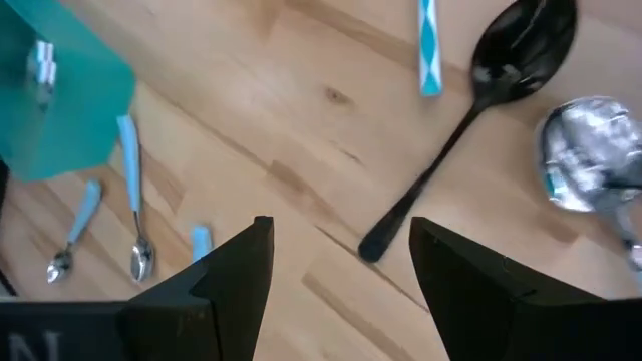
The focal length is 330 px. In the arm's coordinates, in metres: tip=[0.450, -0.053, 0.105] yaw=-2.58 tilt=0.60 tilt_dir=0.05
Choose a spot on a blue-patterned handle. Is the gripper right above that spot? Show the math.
Blue-patterned handle: pixel (125, 123)
Where the gripper would land: (422, 199)
Offset right in the image ≈ -0.259 m
Offset up in the image ≈ 0.053 m
Image right, in the arm's axes = (cos(yaw), sin(yaw)) = (cos(-2.58), sin(-2.58)) = (-0.846, -0.533)
Image up, in the arm's axes = (-sin(yaw), cos(yaw)) = (0.533, -0.846)
Move = offset right × image right + offset up × image up = -0.259 × (-0.846, -0.533) + 0.053 × (0.533, -0.846) = (0.247, 0.093) m
Target = tip + move = (0.450, -0.053) + (0.247, 0.093) = (0.697, 0.040) m
Length of the move = √(0.247² + 0.093²) = 0.264 m
Lined up (within 0.02 m)? 0.264 ≥ 0.02, so no
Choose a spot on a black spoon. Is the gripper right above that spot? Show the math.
Black spoon: pixel (525, 43)
Where the gripper would land: (422, 199)
Offset right in the image ≈ 0.049 m
Offset up in the image ≈ 0.081 m
Image right, in the arm's axes = (cos(yaw), sin(yaw)) = (cos(-2.58), sin(-2.58)) = (-0.846, -0.533)
Image up, in the arm's axes = (-sin(yaw), cos(yaw)) = (0.533, -0.846)
Move = offset right × image right + offset up × image up = 0.049 × (-0.846, -0.533) + 0.081 × (0.533, -0.846) = (0.002, -0.095) m
Target = tip + move = (0.450, -0.053) + (0.002, -0.095) = (0.452, -0.148) m
Length of the move = √(0.002² + (-0.095)²) = 0.095 m
Lined up (within 0.02 m)? 0.095 ≥ 0.02, so no
